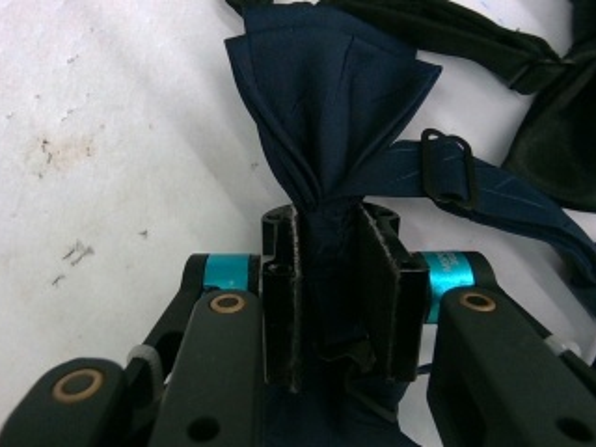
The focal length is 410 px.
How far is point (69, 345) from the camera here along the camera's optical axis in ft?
0.380

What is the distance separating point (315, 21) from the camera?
91 mm

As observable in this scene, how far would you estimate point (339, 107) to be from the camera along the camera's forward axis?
0.088 meters

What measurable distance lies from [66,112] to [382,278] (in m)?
0.107

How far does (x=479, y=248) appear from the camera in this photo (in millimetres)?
113

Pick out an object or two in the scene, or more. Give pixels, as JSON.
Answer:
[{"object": "navy bow tie", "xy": [328, 103]}]

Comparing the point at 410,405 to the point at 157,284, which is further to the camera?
the point at 157,284

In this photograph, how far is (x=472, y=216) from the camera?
0.083 m

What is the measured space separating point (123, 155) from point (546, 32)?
0.417 ft

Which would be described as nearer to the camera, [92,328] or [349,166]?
[349,166]

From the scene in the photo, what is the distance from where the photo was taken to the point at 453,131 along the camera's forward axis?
115mm

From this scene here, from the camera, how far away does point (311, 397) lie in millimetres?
89

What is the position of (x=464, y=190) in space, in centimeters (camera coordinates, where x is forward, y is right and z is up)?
(8.1, 3.3, 0.6)

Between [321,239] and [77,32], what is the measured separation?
10.2 centimetres

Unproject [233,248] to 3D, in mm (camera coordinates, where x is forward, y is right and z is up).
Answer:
(116, -19, -7)

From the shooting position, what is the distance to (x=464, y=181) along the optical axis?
3.19 inches

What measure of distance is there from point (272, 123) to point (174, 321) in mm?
45

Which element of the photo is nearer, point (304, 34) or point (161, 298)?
point (304, 34)
